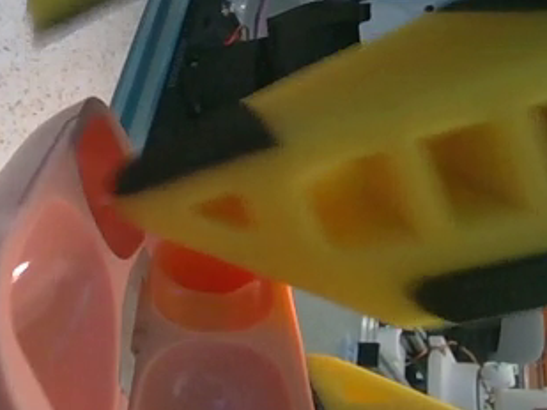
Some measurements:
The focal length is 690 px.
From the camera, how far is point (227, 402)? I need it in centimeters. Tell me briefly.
The distance from the camera to point (227, 402) is 7.4 cm.
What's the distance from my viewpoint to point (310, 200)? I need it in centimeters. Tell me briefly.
The distance from the camera to point (310, 200) is 7.4 cm.
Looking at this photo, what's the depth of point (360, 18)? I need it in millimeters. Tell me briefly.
Relative to the camera, point (360, 18) sits at a depth of 429 mm.
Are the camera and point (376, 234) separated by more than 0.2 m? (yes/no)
No
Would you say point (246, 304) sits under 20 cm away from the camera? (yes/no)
Yes
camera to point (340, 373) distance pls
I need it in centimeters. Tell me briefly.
The camera is separated from point (340, 373) by 8.5 cm.
